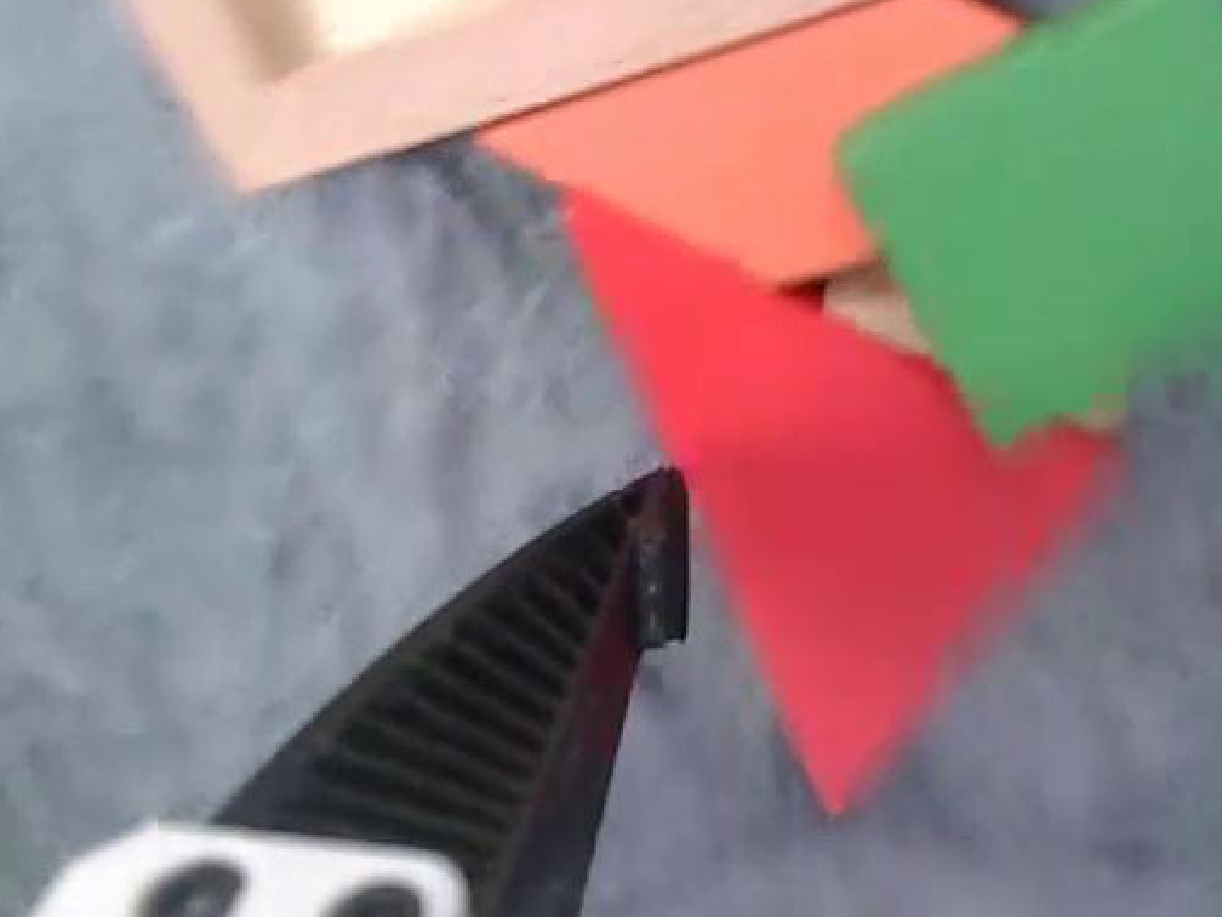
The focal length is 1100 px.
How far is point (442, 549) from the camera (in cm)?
14.7
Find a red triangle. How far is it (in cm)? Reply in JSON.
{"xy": [871, 530], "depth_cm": 13.6}
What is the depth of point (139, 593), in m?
0.153
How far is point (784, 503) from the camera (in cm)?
13.5
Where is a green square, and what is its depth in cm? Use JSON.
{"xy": [1082, 207], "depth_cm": 10.8}
